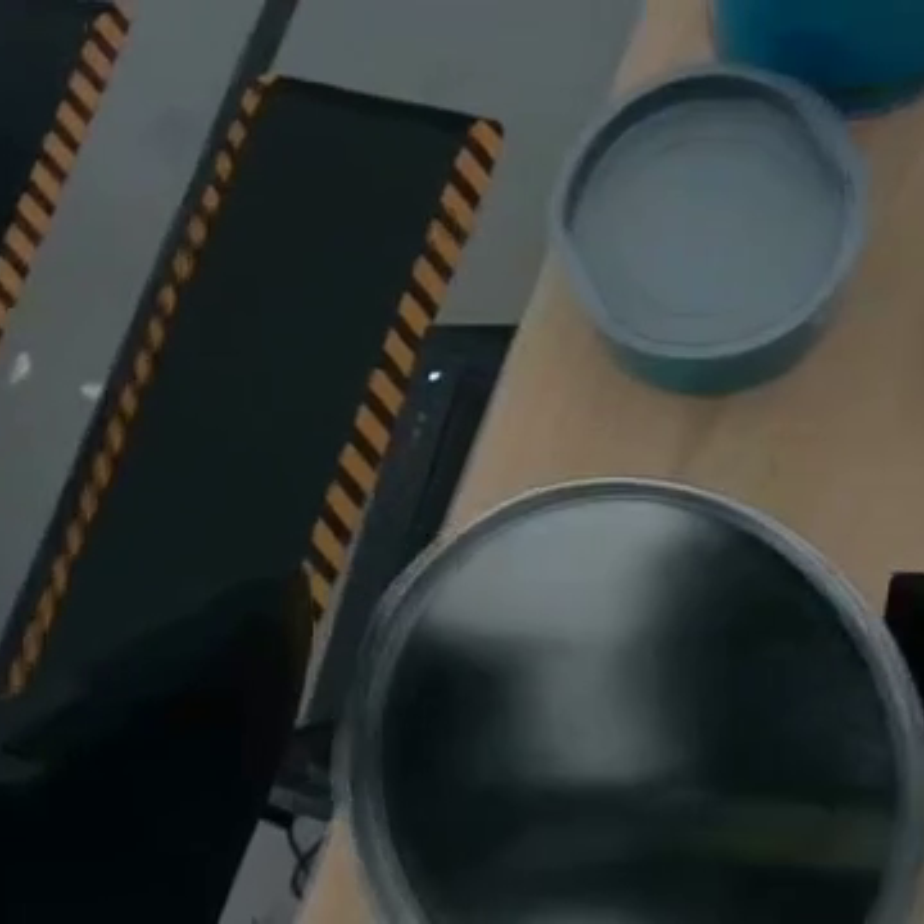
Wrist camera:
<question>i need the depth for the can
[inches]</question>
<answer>6.9 inches</answer>
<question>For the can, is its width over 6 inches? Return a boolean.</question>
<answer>false</answer>
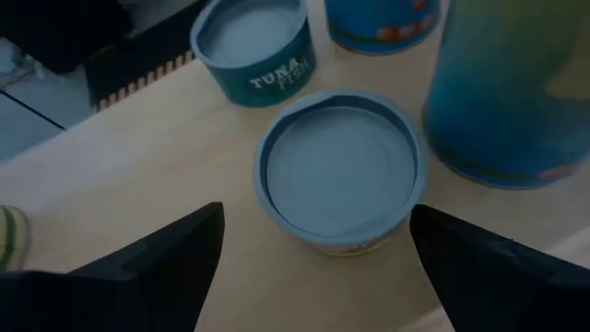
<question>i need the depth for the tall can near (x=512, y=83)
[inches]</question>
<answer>3.2 inches</answer>
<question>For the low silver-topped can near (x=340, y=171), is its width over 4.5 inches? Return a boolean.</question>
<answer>false</answer>
